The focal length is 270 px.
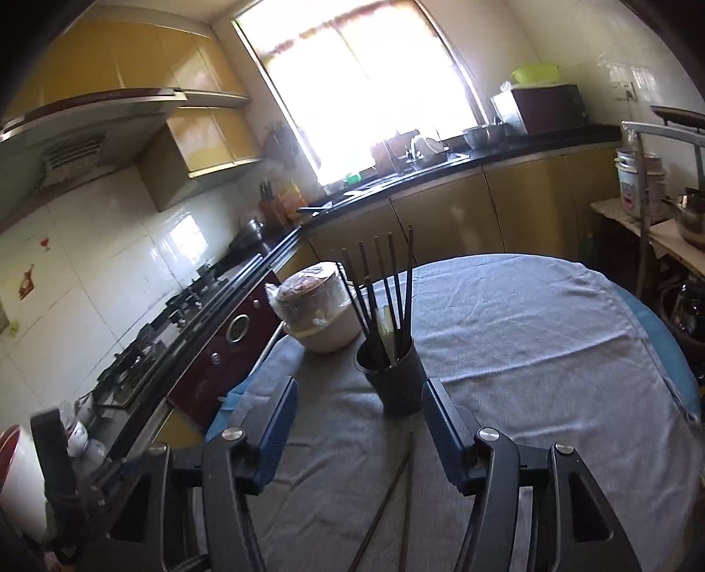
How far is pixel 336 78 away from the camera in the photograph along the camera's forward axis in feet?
4.059

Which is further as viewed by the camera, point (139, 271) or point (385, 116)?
point (385, 116)

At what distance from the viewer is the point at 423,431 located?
1.067 feet

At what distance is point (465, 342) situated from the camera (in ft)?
1.384

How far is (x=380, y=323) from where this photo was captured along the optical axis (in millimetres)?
368

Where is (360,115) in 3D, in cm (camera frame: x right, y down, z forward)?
(2.2, -122.4, 138.1)

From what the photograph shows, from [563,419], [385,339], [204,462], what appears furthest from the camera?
[385,339]

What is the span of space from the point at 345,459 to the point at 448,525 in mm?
174

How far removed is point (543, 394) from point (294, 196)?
5.592 feet

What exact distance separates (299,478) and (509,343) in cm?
37.9

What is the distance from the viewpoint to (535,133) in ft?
2.873

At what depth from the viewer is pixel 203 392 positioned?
21.58 inches

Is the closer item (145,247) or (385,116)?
(145,247)

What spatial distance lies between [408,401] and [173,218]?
144.2cm

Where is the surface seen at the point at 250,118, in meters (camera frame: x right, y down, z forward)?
(-0.716, -1.289, 1.378)

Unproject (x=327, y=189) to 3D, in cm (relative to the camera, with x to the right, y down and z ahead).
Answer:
(-19.3, -79.0, 164.0)

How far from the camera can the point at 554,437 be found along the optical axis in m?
0.224

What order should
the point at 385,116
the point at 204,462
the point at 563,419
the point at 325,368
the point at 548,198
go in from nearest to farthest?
the point at 204,462, the point at 563,419, the point at 325,368, the point at 548,198, the point at 385,116

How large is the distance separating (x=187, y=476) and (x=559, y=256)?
1465mm

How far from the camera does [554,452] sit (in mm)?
61

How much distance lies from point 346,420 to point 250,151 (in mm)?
1645

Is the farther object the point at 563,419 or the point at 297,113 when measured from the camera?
the point at 297,113

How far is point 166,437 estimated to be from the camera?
42.0 centimetres
